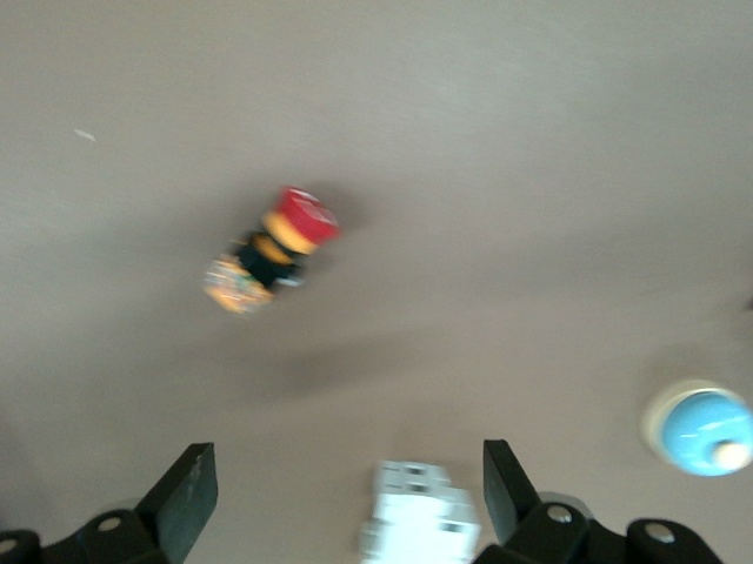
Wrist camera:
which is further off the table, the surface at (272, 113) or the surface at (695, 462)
The surface at (695, 462)

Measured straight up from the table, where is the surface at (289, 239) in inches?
Around 1.2 inches

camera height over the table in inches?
Around 11.1 inches

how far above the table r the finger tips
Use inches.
Around 5.6 inches

